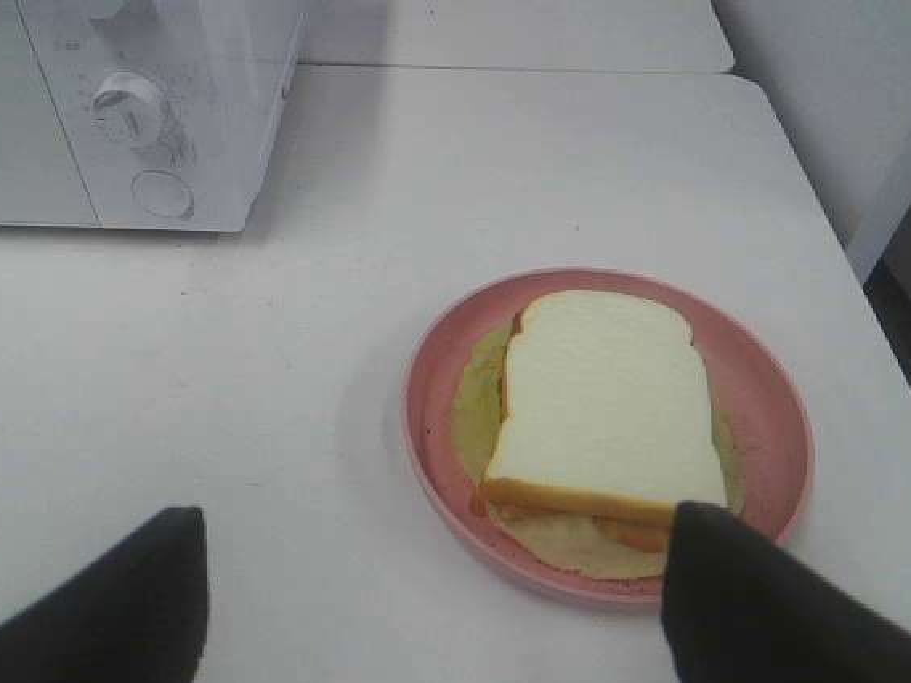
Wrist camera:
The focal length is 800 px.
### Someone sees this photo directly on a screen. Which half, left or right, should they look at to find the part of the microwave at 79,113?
left

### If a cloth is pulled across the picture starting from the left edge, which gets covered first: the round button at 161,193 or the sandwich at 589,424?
the round button

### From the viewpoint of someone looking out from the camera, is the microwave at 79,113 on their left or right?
left

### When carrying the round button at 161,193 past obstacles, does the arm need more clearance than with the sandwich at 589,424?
no

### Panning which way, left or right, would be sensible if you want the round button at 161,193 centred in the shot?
left

